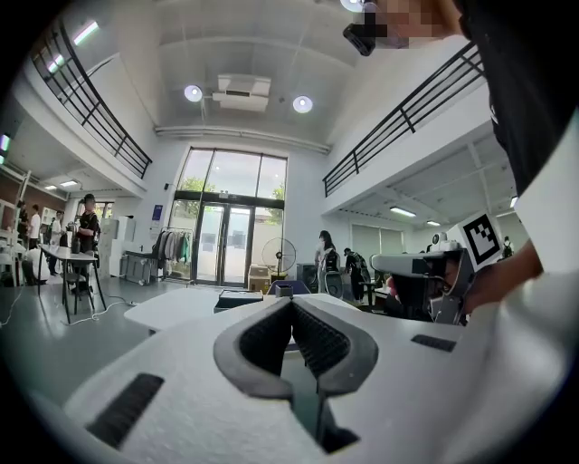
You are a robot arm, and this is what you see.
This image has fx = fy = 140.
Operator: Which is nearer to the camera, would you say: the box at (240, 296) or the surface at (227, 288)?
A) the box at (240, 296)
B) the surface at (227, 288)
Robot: A) the box at (240, 296)
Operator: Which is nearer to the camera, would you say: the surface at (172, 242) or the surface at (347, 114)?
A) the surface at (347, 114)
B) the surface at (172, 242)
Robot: B) the surface at (172, 242)
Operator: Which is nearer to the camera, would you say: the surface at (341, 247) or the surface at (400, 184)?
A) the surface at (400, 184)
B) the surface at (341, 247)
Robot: A) the surface at (400, 184)
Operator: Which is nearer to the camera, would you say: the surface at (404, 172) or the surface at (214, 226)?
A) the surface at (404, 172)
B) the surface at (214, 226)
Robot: A) the surface at (404, 172)
